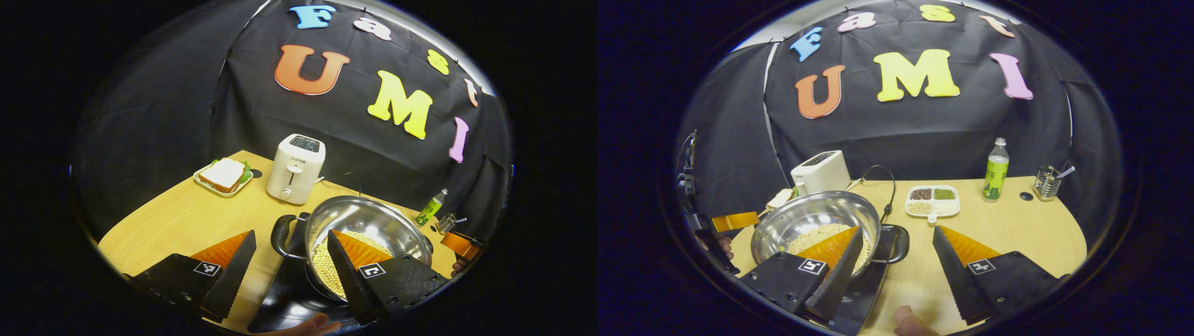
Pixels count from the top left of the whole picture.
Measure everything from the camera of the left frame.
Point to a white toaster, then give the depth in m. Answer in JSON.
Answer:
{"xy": [295, 168], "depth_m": 0.330}

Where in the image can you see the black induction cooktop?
[287,300]

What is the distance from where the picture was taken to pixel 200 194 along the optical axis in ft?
0.947

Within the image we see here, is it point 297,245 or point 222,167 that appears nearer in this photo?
point 297,245

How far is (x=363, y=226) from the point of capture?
26.7cm

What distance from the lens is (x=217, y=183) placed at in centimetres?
30.2

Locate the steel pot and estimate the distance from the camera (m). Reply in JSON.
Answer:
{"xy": [373, 218], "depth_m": 0.269}

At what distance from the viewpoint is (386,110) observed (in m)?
0.531

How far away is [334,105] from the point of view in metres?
0.558

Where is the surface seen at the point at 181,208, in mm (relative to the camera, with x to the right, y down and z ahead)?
(-236, 88, 228)

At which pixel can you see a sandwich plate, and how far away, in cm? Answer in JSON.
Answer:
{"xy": [224, 174], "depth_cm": 33.2}

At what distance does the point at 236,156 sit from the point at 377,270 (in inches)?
21.83

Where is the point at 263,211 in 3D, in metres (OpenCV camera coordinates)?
(-0.075, 0.105, 0.321)

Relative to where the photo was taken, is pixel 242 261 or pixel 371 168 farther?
pixel 371 168

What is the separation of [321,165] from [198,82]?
616 mm

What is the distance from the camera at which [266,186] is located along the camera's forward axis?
0.415 m

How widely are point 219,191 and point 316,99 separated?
532mm

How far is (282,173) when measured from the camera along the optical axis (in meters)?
0.343

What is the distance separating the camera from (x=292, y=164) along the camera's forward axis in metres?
0.330

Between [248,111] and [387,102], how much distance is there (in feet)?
2.047
